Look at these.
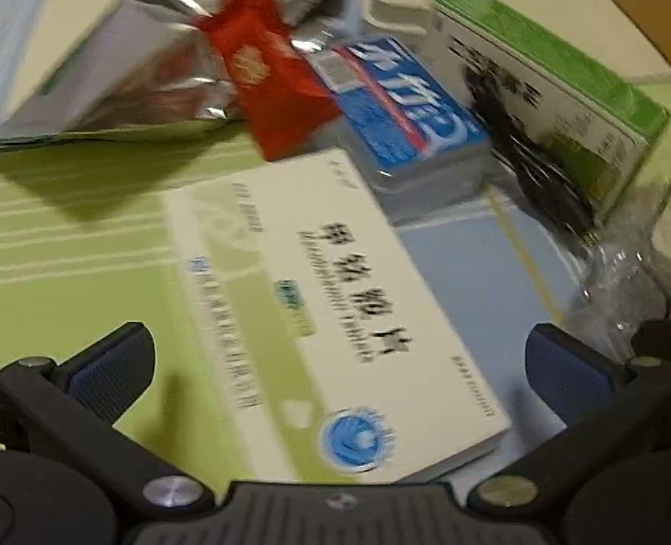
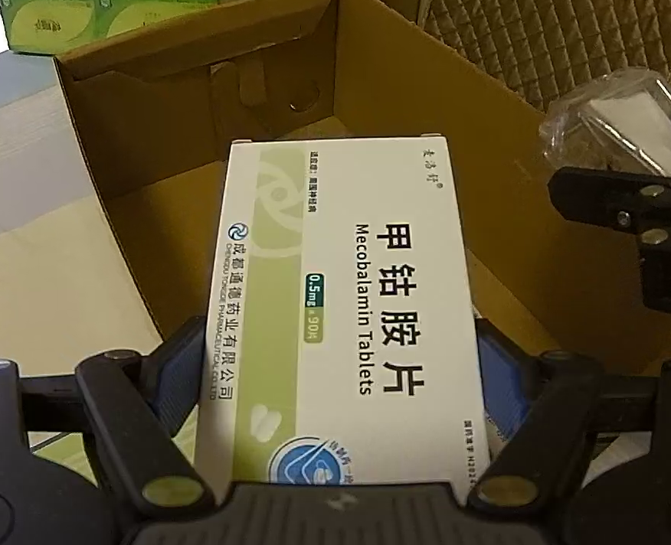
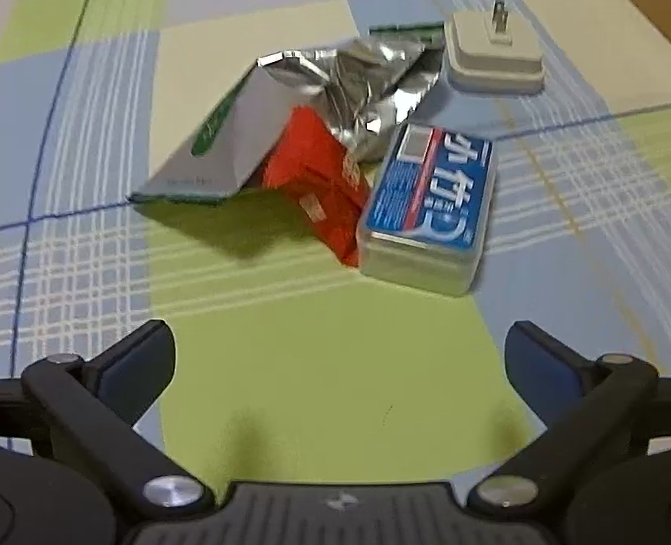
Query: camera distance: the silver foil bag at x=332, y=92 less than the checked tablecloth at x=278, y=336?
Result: no
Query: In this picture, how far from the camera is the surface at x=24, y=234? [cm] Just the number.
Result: 28.0
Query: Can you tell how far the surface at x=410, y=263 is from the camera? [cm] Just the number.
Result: 25.0
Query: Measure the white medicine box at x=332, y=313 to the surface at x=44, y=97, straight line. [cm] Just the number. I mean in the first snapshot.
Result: 14.5
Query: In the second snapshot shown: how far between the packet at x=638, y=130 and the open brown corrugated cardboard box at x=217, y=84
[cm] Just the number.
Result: 29.3
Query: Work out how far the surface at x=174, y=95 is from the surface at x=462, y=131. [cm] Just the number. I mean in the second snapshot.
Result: 19.4
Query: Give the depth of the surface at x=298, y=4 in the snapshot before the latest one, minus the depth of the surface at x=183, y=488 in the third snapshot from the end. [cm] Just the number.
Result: 30.1
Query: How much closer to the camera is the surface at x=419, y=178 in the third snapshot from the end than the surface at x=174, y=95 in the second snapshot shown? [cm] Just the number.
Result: 15.7
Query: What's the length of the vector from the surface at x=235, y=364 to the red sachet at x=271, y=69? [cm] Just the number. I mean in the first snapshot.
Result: 11.5
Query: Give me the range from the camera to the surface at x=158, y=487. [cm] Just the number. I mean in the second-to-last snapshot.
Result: 6.6
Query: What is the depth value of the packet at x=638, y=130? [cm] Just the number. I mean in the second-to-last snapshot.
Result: 16.8
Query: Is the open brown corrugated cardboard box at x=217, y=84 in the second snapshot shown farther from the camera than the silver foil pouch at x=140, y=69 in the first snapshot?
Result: yes
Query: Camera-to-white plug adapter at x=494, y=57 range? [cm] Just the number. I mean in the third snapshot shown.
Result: 32.0
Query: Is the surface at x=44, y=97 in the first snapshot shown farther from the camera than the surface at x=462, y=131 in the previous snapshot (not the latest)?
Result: no
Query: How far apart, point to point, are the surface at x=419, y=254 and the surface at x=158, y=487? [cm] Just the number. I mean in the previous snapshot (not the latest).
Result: 10.2
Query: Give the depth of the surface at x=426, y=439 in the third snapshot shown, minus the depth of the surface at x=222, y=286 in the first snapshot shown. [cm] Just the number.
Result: 5.0
